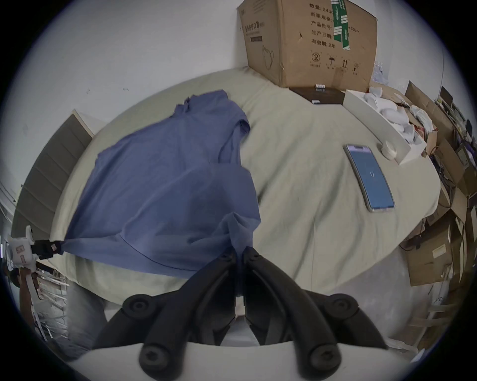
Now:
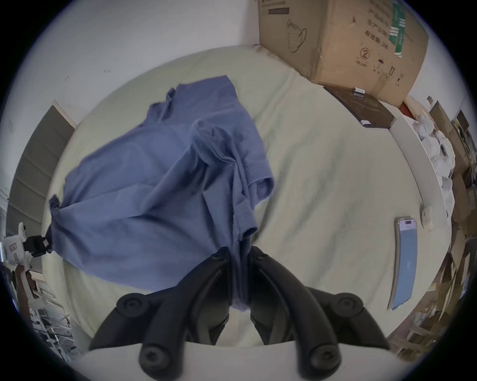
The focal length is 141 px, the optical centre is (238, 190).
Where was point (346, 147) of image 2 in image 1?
[295, 114]
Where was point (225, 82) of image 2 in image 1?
[222, 93]
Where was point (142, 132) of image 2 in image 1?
[170, 120]
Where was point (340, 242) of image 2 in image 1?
[291, 152]
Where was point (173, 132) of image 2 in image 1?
[192, 118]
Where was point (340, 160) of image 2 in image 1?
[290, 120]
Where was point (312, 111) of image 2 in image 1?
[275, 101]
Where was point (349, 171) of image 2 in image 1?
[296, 124]
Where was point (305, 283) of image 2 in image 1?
[270, 170]
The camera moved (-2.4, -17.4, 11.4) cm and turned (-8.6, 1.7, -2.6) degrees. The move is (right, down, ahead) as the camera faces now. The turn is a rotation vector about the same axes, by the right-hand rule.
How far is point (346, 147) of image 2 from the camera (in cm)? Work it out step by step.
Match in image 1: (295, 114)
Lens distortion: too large to triangulate
Estimated depth ~ 18.4 cm
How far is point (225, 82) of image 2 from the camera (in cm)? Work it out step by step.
Match in image 1: (222, 93)
Lens distortion: too large to triangulate
Estimated depth ~ 26.3 cm
